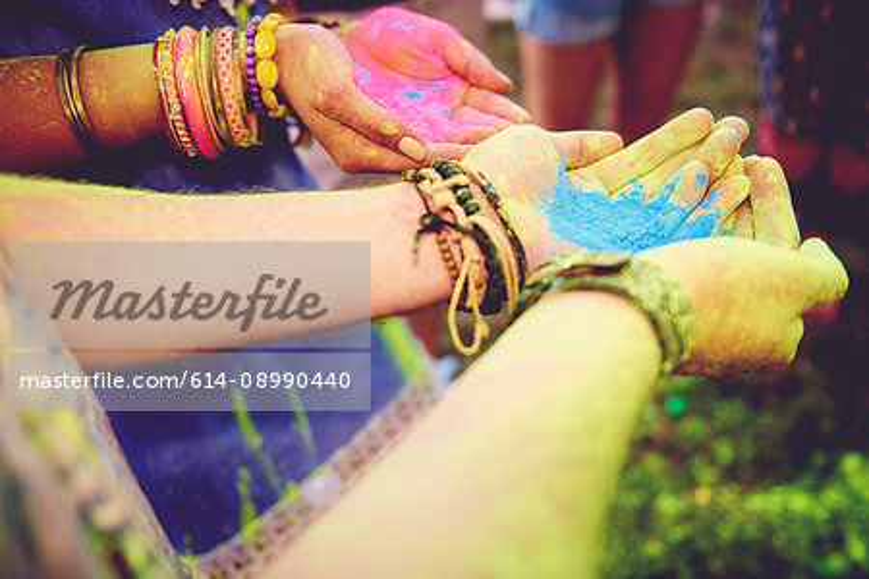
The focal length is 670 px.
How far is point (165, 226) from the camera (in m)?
0.29
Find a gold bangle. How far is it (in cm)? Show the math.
Location: (205, 85)
Endpoints: (199, 31), (221, 151)
Size in the image = sqrt((221 - 199)**2 + (151 - 31)**2) = 122 px
Actual size ~ 6.2 cm
Distance = focal length * actual size / size in the image = 670 * 6.2 / 122 = 34.0 cm
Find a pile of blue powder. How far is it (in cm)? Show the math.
Location: (622, 219)
Endpoints: (543, 211), (715, 226)
Size in the image = sqrt((715 - 543)**2 + (226 - 211)**2) = 173 px
Actual size ~ 8.8 cm
Distance = focal length * actual size / size in the image = 670 * 8.8 / 173 = 34.1 cm
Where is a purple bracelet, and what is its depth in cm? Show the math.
Location: (253, 66)
Endpoints: (252, 18), (255, 110)
Size in the image = sqrt((255 - 252)**2 + (110 - 18)**2) = 92 px
Actual size ~ 5.0 cm
Distance = focal length * actual size / size in the image = 670 * 5.0 / 92 = 36.4 cm
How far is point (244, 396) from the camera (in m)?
0.38
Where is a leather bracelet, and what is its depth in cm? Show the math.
Location: (626, 286)
Endpoints: (545, 263), (692, 323)
Size in the image = sqrt((692 - 545)**2 + (323 - 263)**2) = 159 px
Actual size ~ 6.0 cm
Distance = focal length * actual size / size in the image = 670 * 6.0 / 159 = 25.3 cm
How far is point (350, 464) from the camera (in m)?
0.41
